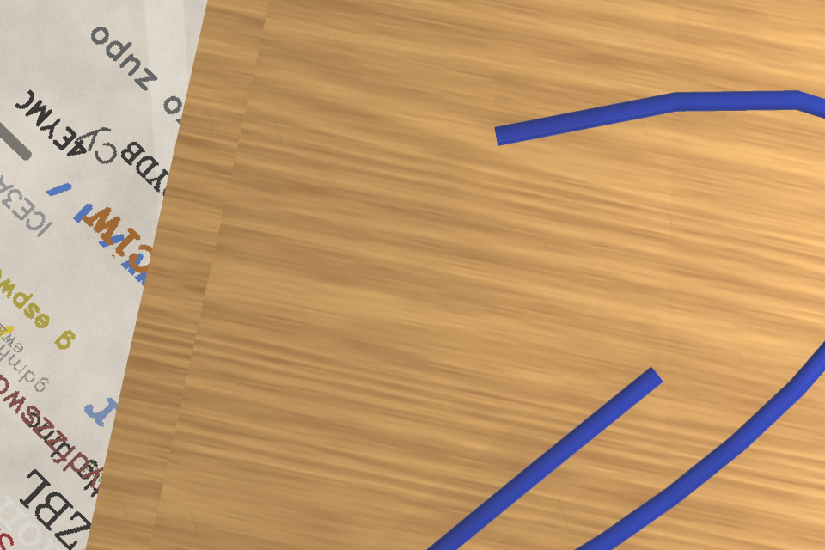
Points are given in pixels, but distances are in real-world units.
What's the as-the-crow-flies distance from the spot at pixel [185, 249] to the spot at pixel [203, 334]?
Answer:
23 mm.
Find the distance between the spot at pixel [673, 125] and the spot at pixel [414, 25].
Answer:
72 mm.
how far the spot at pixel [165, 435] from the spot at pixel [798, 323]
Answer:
164 mm.
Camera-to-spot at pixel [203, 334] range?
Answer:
717 mm.
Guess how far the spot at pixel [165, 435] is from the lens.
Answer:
714 mm.
